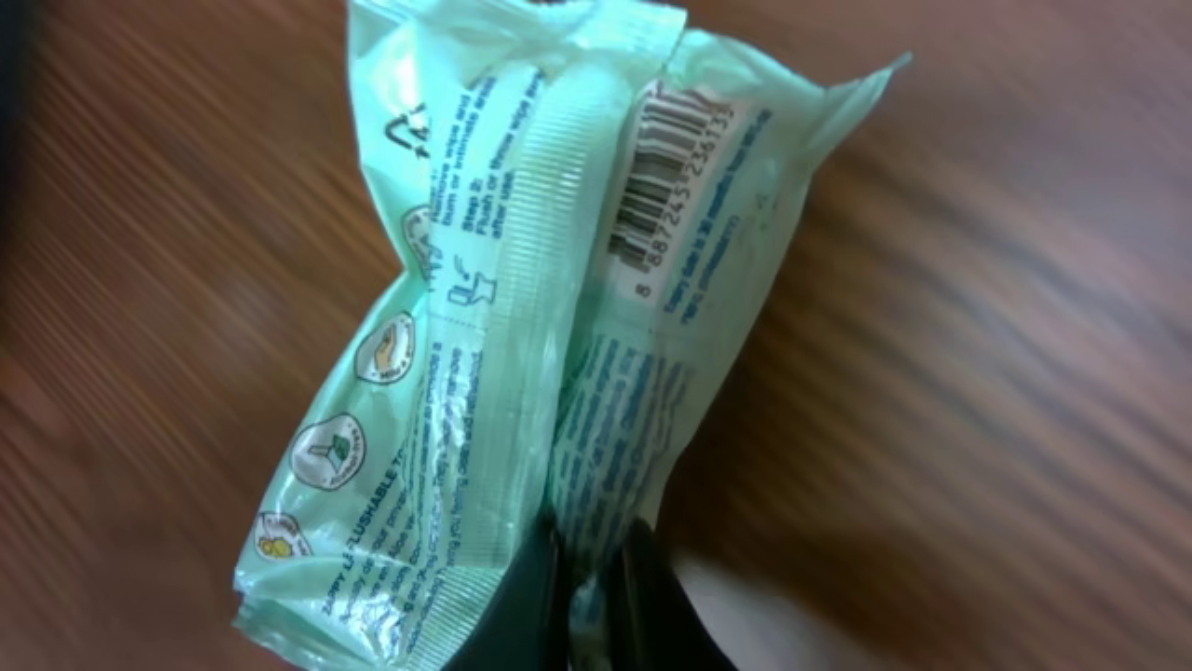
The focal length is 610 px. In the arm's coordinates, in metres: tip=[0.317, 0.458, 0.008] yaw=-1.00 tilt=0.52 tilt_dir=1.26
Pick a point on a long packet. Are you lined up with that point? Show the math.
Long packet: at (498, 82)
Going straight down, the gripper lands at: (589, 554)
Error right in the picture ≈ -0.010 m
Error up in the picture ≈ 0.071 m
Picture right, in the arm's axes = (cos(yaw), sin(yaw)) = (cos(-1.00), sin(-1.00)) = (0.540, -0.841)
Picture up, in the arm's axes = (-sin(yaw), cos(yaw)) = (0.841, 0.540)
Move = error right × picture right + error up × picture up = -0.010 × (0.540, -0.841) + 0.071 × (0.841, 0.540) = (0.054, 0.047) m
Target = tip + move = (0.317, 0.458) + (0.054, 0.047) = (0.371, 0.505) m
Distance to move = √(0.054² + 0.047²) = 0.072 m
Lined up (within 0.02 m)? 0.072 ≥ 0.02, so no
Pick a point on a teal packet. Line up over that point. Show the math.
Teal packet: at (593, 146)
Going straight down, the gripper lands at: (589, 554)
Error right in the picture ≈ 0.004 m
Error up in the picture ≈ 0.060 m
Picture right, in the arm's axes = (cos(yaw), sin(yaw)) = (cos(-1.00), sin(-1.00)) = (0.540, -0.841)
Picture up, in the arm's axes = (-sin(yaw), cos(yaw)) = (0.841, 0.540)
Move = error right × picture right + error up × picture up = 0.004 × (0.540, -0.841) + 0.060 × (0.841, 0.540) = (0.053, 0.029) m
Target = tip + move = (0.317, 0.458) + (0.053, 0.029) = (0.370, 0.487) m
Distance to move = √(0.053² + 0.029²) = 0.060 m
Lined up already (within 0.02 m)? 0.060 ≥ 0.02, so no
